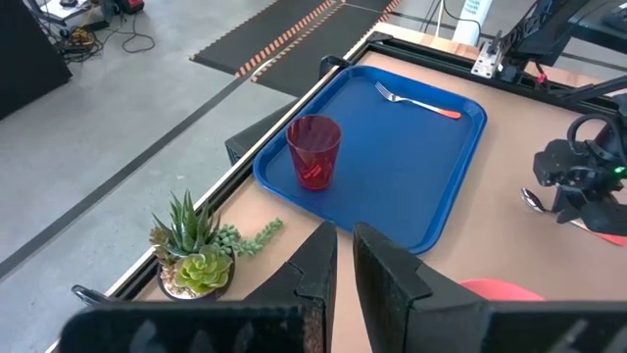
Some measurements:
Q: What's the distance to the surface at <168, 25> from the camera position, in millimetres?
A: It's roughly 3100 mm from the lens.
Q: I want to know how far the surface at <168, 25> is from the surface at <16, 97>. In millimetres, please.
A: Close to 1443 mm.
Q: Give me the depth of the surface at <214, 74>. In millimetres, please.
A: I'd say 2541 mm.
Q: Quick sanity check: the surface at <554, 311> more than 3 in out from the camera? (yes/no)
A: No
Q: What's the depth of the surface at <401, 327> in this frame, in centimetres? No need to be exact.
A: The depth is 6 cm.
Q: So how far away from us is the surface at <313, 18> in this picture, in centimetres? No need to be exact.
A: 318 cm.
